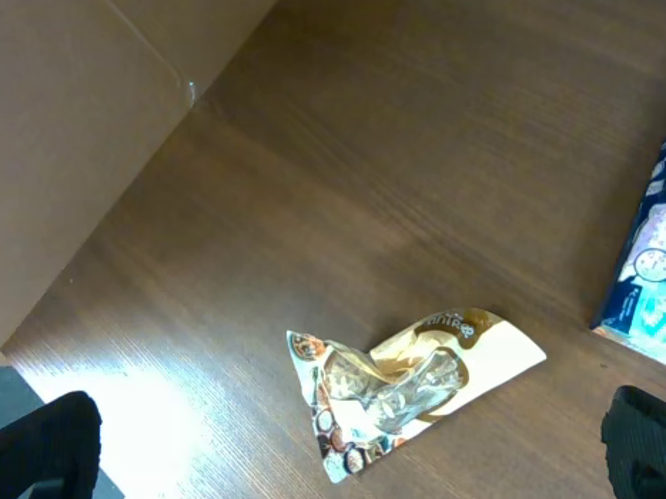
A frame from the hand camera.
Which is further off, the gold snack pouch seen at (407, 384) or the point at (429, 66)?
The point at (429, 66), I'd say.
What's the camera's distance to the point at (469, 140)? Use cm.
It's about 48.0 cm away.
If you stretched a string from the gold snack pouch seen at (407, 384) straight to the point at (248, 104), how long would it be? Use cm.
Around 38.8 cm.
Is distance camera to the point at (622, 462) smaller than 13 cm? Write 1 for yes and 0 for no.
1
